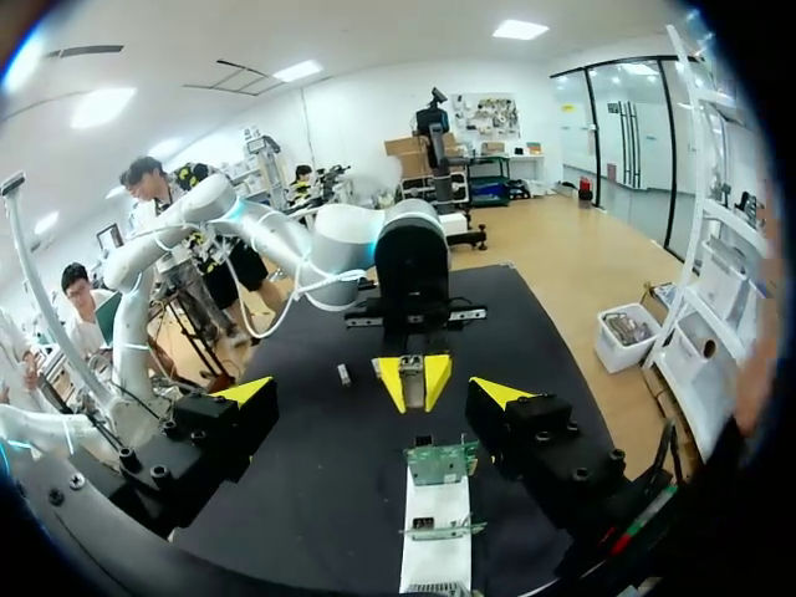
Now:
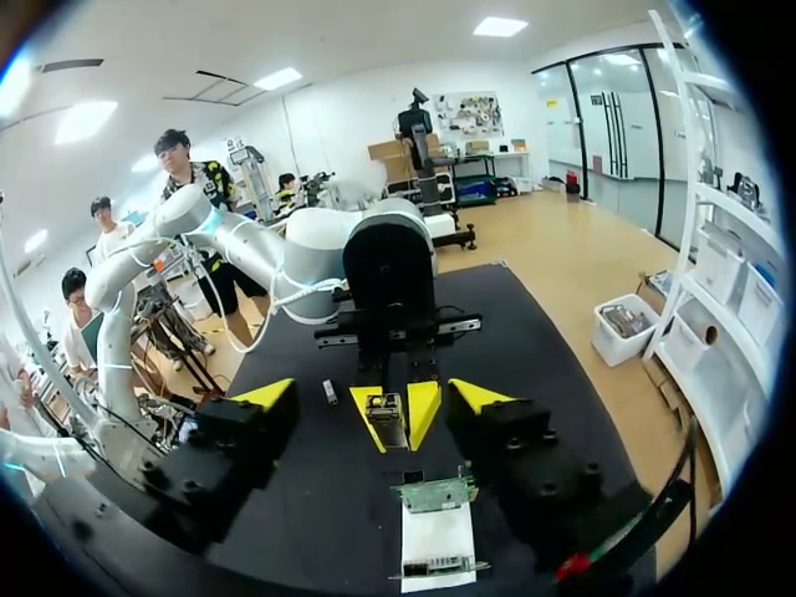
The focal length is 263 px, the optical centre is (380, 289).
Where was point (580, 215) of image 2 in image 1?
[591, 222]
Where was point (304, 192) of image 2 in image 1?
[320, 184]
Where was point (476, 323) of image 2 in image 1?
[482, 313]
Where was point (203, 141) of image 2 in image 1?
[220, 129]
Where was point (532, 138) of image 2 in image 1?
[548, 142]
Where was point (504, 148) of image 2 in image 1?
[519, 151]
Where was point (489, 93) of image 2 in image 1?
[507, 95]
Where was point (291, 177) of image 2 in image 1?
[308, 169]
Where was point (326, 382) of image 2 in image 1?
[340, 366]
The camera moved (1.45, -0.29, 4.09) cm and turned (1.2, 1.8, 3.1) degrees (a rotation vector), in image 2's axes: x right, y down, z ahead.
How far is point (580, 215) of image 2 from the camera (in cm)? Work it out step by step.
In image 1: (591, 222)
Lens distortion: too large to triangulate
Depth by eye ≈ 254.6 cm
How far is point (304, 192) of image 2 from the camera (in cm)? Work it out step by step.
In image 1: (320, 184)
Lens distortion: too large to triangulate
Depth by eye ≈ 212.4 cm
